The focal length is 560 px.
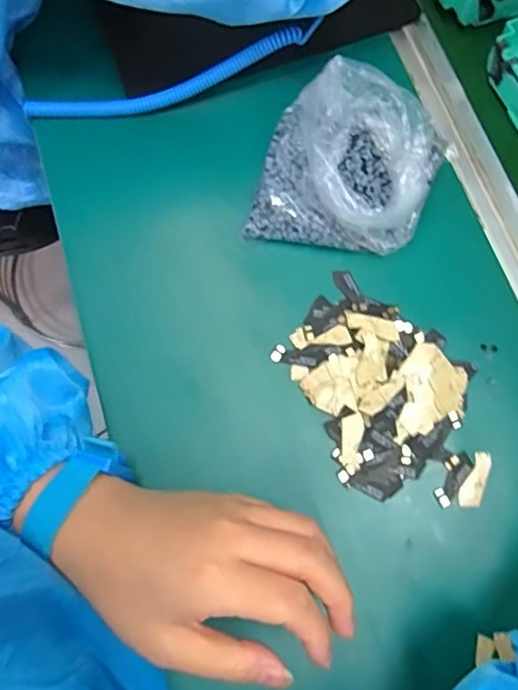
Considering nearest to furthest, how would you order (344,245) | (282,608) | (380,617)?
(282,608), (380,617), (344,245)

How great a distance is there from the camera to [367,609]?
1.191 ft

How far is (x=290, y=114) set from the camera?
42.9 cm

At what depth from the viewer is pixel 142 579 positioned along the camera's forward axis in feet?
0.925

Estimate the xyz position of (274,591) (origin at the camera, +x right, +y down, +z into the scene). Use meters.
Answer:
(0.009, 0.115, 0.276)

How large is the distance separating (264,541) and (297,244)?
211 mm

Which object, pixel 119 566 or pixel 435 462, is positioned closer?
pixel 119 566

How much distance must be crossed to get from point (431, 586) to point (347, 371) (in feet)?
0.473

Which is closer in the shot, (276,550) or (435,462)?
(276,550)

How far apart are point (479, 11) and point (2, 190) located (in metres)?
0.459

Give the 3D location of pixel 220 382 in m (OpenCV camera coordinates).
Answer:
(-0.025, 0.024, 0.394)

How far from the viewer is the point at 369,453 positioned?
0.375 meters

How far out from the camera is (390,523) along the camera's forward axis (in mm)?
369

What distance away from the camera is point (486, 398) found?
1.250 feet

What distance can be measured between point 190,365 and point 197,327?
28 millimetres

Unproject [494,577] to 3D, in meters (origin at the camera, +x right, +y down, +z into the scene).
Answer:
(0.151, 0.146, 0.363)

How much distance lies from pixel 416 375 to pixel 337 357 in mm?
54

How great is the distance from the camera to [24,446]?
0.326 metres

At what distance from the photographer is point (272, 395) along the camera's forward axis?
38.9 centimetres

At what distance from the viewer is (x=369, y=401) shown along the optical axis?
37.6 centimetres

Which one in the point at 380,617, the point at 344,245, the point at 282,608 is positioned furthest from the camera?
the point at 344,245

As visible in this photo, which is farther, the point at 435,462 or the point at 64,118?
the point at 64,118

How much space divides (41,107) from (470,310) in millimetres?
360
